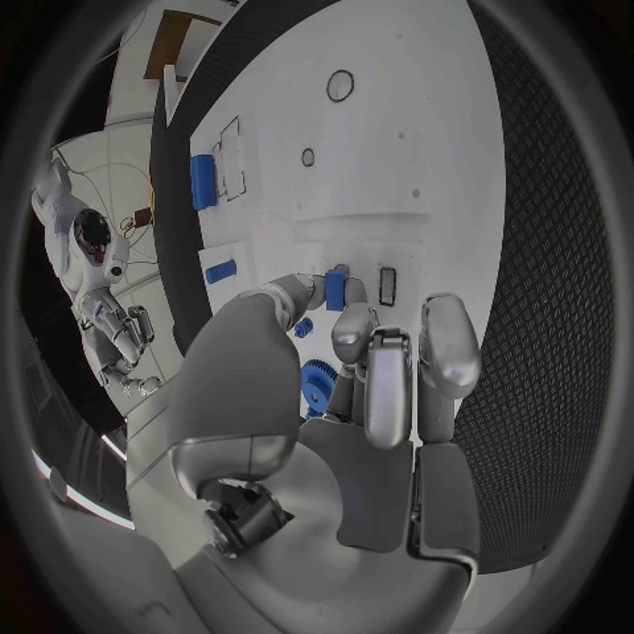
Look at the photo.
* **nearer item, pixel x=217, y=252 vs pixel x=188, y=291:** Pixel x=217, y=252
* **depth reading for pixel x=448, y=245:** 9 cm
* **depth reading for pixel x=435, y=246:** 10 cm
* **pixel x=399, y=161 depth value:** 9 cm
* **pixel x=300, y=267 distance to camera:** 16 cm
* **pixel x=435, y=246 ↔ pixel x=448, y=245 distance:** 1 cm
* **pixel x=164, y=242 / pixel x=217, y=252 distance:** 51 cm
